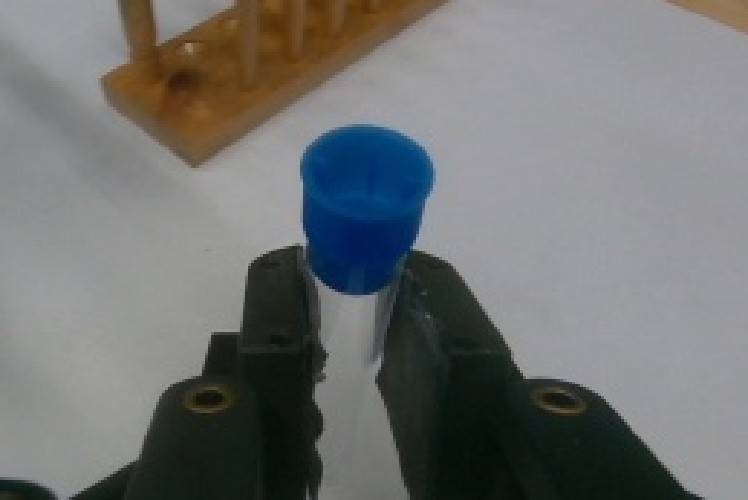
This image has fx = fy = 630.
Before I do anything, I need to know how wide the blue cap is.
1.2 cm.
